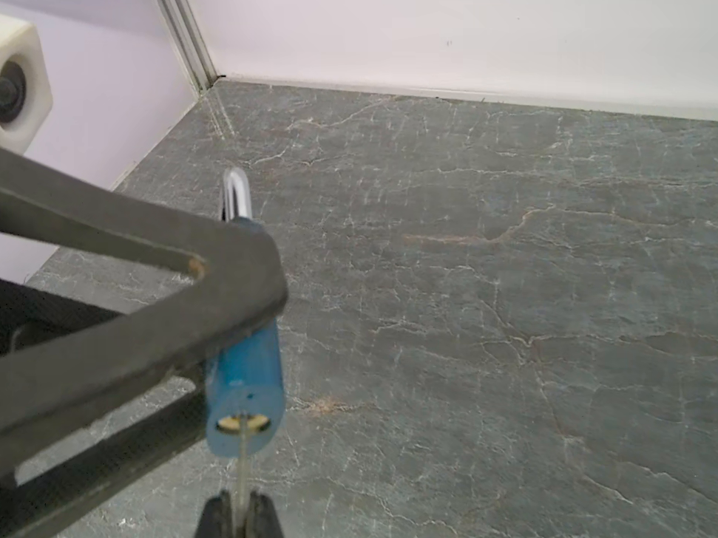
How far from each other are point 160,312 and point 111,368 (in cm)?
1.2

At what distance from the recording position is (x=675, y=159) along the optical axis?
1.580ft

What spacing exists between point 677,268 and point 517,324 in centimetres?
11.3

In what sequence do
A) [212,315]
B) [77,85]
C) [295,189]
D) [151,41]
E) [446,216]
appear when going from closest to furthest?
1. [212,315]
2. [446,216]
3. [295,189]
4. [77,85]
5. [151,41]

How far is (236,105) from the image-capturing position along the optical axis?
687 mm

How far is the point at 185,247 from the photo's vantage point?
3.45 inches

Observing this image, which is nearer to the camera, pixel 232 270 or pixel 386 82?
pixel 232 270

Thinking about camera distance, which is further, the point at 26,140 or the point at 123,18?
the point at 123,18

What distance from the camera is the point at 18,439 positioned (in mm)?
62

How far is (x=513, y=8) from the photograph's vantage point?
0.535 meters

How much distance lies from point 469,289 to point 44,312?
36.0cm

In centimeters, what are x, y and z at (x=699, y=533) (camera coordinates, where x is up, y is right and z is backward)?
(-12.9, 17.0, -32.1)

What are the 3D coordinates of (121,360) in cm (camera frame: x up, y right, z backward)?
(-1.3, -3.7, -7.2)

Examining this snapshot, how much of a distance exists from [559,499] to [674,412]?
3.42 inches

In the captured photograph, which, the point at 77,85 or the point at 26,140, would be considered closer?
the point at 26,140

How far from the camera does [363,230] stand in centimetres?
49.3

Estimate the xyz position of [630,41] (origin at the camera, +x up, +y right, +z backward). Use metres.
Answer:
(0.196, 0.235, -0.518)

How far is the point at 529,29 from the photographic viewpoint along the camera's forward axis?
0.544 m

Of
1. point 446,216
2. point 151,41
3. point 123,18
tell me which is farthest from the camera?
point 151,41

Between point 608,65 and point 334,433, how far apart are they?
0.419 meters

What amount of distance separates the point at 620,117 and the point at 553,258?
170mm

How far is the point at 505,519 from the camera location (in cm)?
33.4

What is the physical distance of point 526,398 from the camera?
376mm
